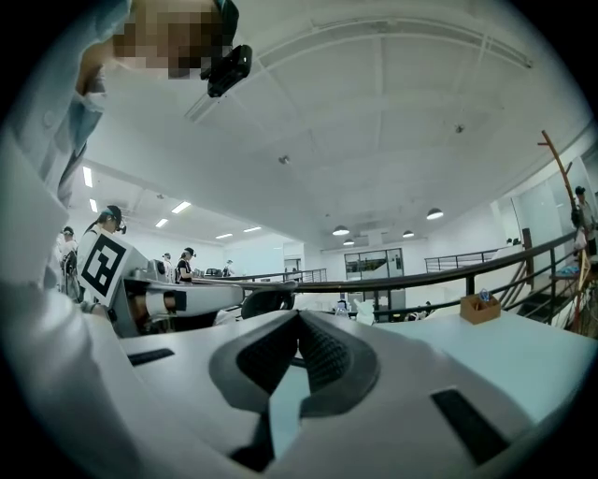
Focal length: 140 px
Estimate the camera's range to the surface at (262, 261). I need it in m. Reply in plain English.
Answer: From the lens, the surface at (262, 261) is about 6.00 m away.
Estimate the camera's range to the surface at (244, 117). I need it in m. Reply in plain English.
Answer: From the lens, the surface at (244, 117) is about 1.88 m away.
Estimate the camera's range to the surface at (386, 237). I need it in m. Reply in plain English.
Answer: From the lens, the surface at (386, 237) is about 6.47 m away.
Estimate the camera's range to the surface at (219, 168). I need it in m. Reply in plain English.
Answer: From the lens, the surface at (219, 168) is about 2.18 m away.
Estimate the camera's range to the surface at (356, 258). I need it in m. Reply in plain English.
Answer: From the lens, the surface at (356, 258) is about 6.90 m away.
Estimate the camera's range to the surface at (238, 259). I need it in m. Reply in plain English.
Answer: From the lens, the surface at (238, 259) is about 6.34 m away.
Could you estimate how far the surface at (341, 127) is from the camera, in m? Reply in plain English.
Answer: Seen from the camera, the surface at (341, 127) lies at a depth of 2.28 m.
